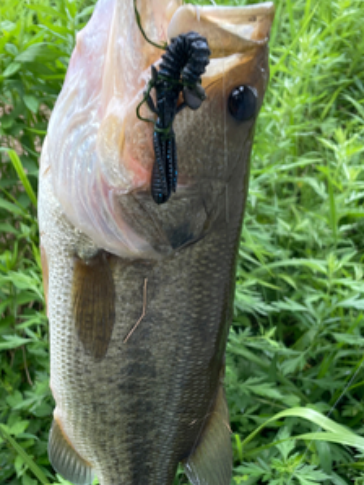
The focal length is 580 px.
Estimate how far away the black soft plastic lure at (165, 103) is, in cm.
29.4
